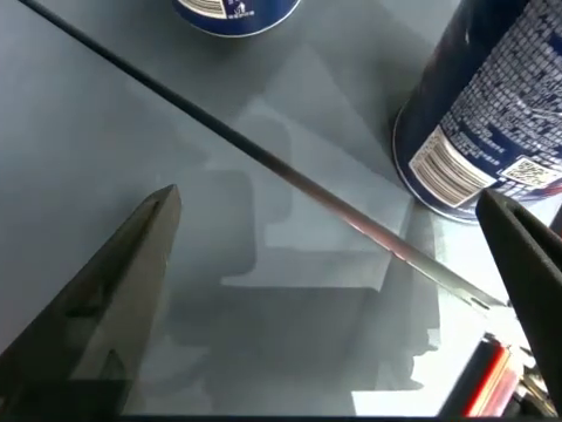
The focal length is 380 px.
nearer the camera, the point at (341, 80) or the point at (515, 372)	the point at (515, 372)
nearer the camera, the point at (502, 43) or the point at (88, 186)	the point at (502, 43)
nearer the camera, the point at (552, 45) or the point at (322, 313)	the point at (552, 45)
